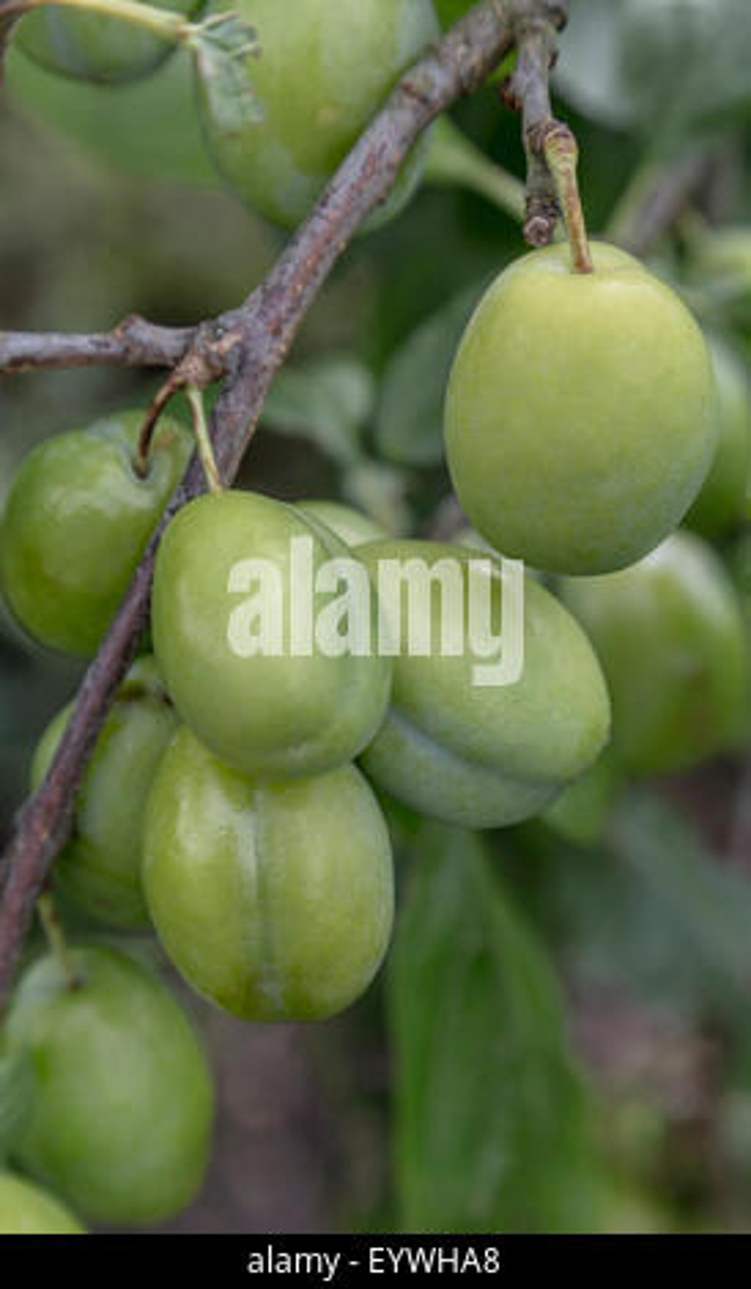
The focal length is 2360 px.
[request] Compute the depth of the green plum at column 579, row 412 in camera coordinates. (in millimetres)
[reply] About 267 mm from the camera.
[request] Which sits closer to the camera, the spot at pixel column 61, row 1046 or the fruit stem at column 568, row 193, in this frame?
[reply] The fruit stem at column 568, row 193 is closest.
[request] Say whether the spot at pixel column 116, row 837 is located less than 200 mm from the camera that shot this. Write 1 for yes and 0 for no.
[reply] 0
